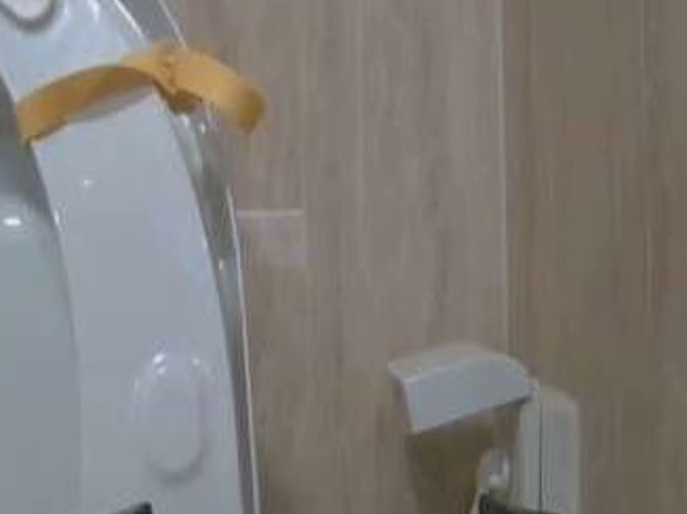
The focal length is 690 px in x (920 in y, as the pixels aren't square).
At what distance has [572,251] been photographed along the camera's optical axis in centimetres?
65.1

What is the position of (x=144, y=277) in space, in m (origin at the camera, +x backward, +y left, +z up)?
(-0.345, 0.103, -0.007)

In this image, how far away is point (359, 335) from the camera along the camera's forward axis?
2.209 feet

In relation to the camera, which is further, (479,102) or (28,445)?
(479,102)

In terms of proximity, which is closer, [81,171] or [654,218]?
[81,171]

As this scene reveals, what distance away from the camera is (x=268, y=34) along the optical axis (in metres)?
0.692

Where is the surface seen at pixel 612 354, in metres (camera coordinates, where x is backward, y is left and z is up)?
(-0.585, -0.224, -0.062)

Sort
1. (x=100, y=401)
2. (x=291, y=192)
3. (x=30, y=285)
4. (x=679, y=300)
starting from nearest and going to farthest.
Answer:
(x=100, y=401), (x=30, y=285), (x=679, y=300), (x=291, y=192)

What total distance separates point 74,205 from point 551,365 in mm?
492

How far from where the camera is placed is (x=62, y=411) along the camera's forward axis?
0.385 metres

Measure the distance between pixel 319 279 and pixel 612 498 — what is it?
11.84 inches

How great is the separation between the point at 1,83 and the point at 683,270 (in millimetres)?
456

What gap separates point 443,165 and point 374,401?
189 millimetres

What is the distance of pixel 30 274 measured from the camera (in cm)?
39.9

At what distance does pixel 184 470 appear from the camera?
32.2 centimetres

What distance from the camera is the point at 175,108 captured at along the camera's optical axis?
38.1cm

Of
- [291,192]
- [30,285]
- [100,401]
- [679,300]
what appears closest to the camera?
[100,401]

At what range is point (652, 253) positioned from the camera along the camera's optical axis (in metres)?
0.530

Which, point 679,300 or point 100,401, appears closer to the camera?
point 100,401

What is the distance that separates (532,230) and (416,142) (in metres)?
0.133

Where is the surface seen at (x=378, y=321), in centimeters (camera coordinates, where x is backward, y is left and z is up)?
(-67.5, -3.3, -4.7)

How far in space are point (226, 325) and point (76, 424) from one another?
0.113 meters

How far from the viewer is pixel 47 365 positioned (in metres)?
0.390
